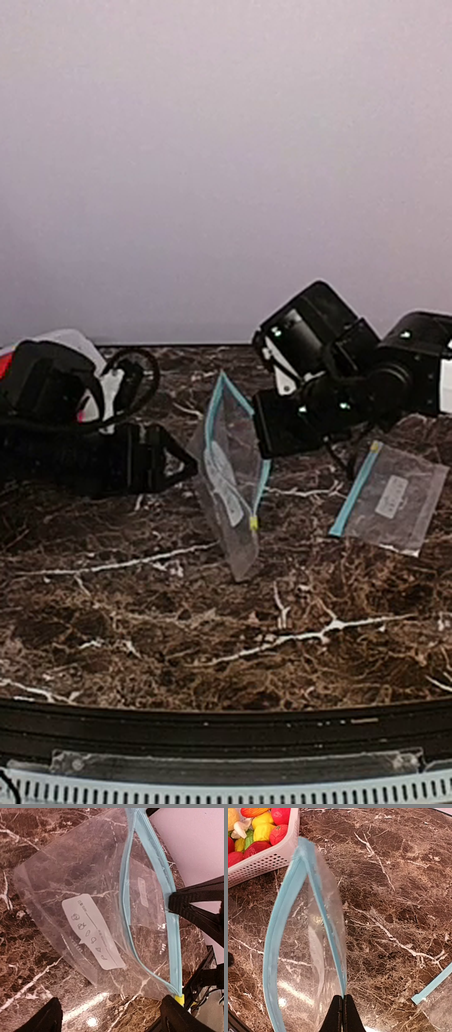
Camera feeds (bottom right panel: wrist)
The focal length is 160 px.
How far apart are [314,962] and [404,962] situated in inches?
6.36

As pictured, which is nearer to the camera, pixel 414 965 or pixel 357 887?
pixel 414 965

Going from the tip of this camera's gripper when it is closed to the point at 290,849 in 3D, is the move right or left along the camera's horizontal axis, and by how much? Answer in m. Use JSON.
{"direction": "left", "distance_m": 0.099}

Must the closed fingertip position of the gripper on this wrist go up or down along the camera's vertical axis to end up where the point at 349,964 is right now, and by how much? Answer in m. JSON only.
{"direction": "down", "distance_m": 0.026}

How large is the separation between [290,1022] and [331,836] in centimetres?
41.9

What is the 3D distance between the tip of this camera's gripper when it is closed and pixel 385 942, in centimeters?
19.1

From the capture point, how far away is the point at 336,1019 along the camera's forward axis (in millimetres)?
66

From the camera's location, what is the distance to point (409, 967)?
0.249 metres

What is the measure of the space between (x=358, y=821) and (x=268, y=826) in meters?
0.221

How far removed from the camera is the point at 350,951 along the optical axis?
27.8 centimetres

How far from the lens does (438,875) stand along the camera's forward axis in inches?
10.64

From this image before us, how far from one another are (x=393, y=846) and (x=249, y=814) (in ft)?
1.265

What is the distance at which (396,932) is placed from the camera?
267mm

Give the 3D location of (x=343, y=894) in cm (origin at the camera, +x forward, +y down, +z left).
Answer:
(30.5, -5.0, -0.6)

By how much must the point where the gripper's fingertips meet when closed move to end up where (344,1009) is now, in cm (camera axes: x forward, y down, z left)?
(-1.6, -0.4, 0.0)

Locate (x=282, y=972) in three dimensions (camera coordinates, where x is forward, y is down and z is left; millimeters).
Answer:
(297, 106, 116)

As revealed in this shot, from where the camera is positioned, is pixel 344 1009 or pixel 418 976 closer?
pixel 344 1009

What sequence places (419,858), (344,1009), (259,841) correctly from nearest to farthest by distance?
(344,1009) → (419,858) → (259,841)

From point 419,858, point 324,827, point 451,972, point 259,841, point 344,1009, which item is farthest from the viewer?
point 324,827

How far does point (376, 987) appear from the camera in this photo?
254mm

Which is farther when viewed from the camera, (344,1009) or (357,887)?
(357,887)

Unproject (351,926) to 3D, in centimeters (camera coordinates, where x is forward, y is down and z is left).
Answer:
(28.7, 1.2, -2.1)

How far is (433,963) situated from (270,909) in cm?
34.8

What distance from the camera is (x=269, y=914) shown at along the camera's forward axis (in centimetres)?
33.4

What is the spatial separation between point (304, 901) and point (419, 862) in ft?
0.821

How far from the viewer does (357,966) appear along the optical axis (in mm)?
269
